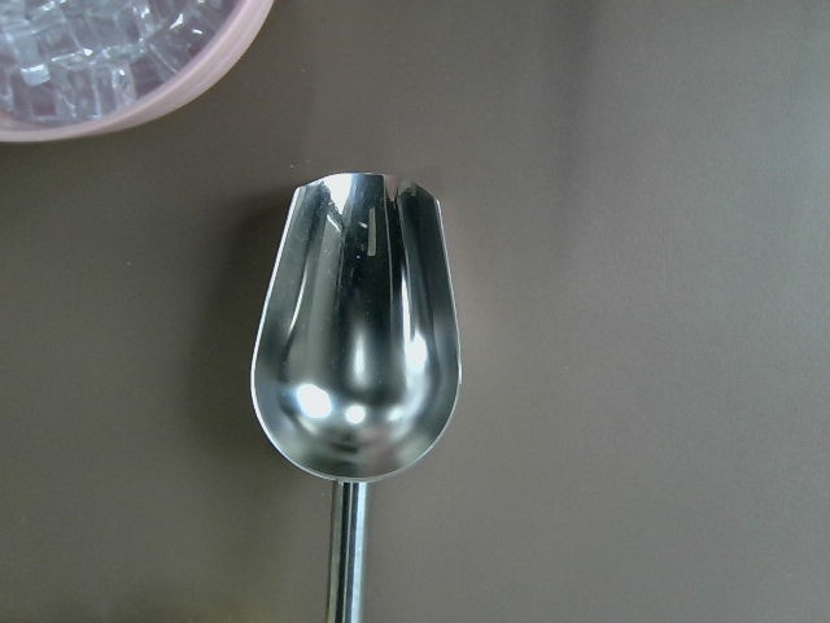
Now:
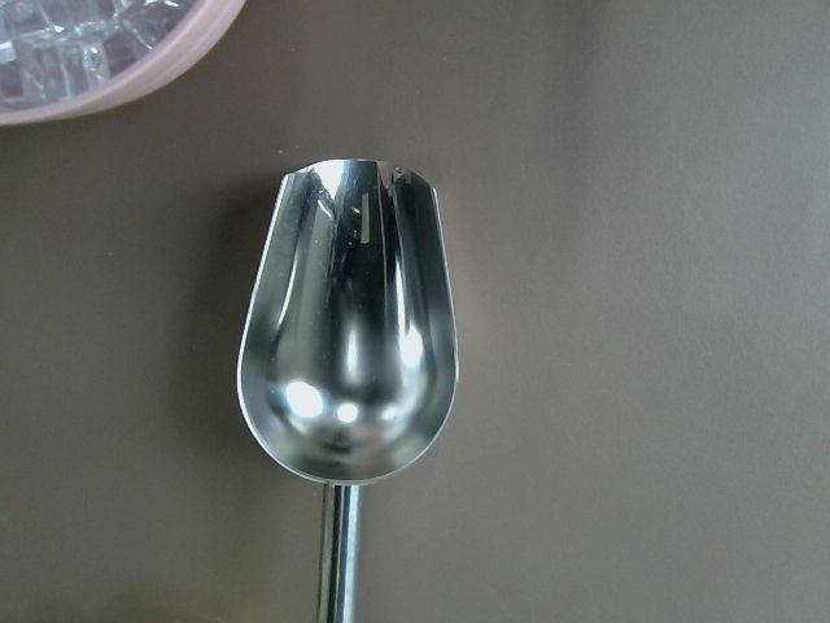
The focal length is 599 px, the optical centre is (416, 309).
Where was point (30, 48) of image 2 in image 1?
[63, 70]
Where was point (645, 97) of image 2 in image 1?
[636, 114]
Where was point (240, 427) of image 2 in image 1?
[252, 428]
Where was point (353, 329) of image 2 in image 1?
[360, 334]
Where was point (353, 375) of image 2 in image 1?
[360, 379]
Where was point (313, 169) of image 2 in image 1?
[323, 182]
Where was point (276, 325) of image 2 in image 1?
[288, 330]
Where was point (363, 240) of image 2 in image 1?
[370, 252]
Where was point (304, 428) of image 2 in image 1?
[314, 429]
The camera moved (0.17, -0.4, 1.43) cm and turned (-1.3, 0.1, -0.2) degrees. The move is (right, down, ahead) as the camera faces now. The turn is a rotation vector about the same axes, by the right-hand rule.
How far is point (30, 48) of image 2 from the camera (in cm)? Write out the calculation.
Same point in image 1: (63, 70)
Lens distortion: small
Corrected for the turn = (63, 70) rotated by (1.3, -0.1, 0.2) degrees = (59, 53)
Shift in x = 59 - 30 = 29 px
Pixels from centre = 59 - 416 = -357 px
Depth = (focal length · move right - pixels from centre · move ahead) / shift = (599 · 0.17 - (-357) · 1.43) / 29 = (101.83 - (-510.51)) / 29 = 612.34 / 29 = 21.1 cm
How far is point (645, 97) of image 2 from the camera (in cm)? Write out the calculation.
Same point in image 1: (636, 114)
Lens distortion: small
Corrected for the turn = (636, 114) rotated by (1.3, -0.1, 0.2) degrees = (637, 100)
Shift in x = 637 - 645 = -8 px, too small to triangulate
Depth by eye ≈ 28.5 cm
